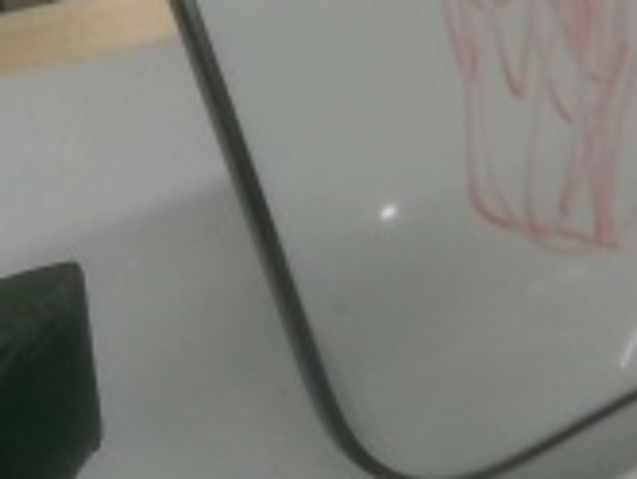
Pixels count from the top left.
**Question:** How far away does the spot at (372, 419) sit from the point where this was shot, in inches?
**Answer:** Maybe 7.1 inches.

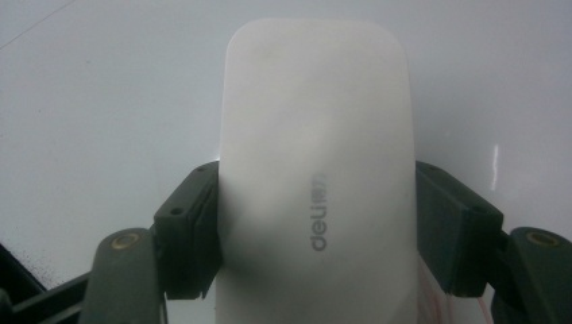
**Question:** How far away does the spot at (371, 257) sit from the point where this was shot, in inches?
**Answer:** Maybe 3.4 inches.

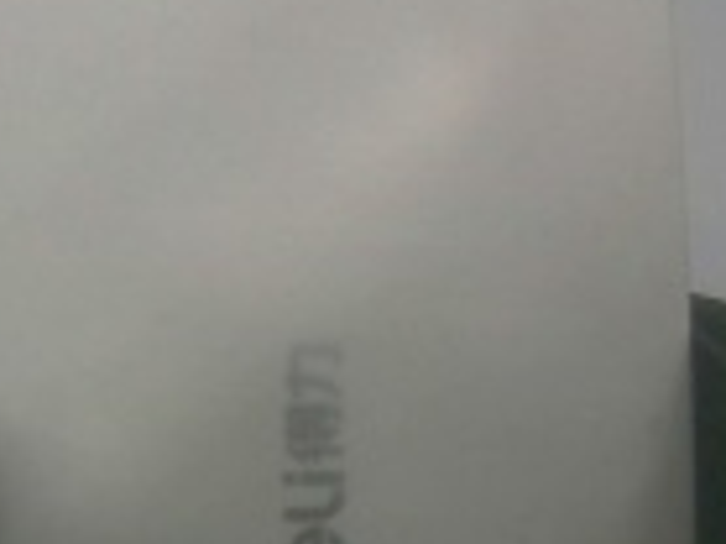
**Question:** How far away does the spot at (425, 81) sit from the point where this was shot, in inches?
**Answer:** Maybe 3.7 inches.

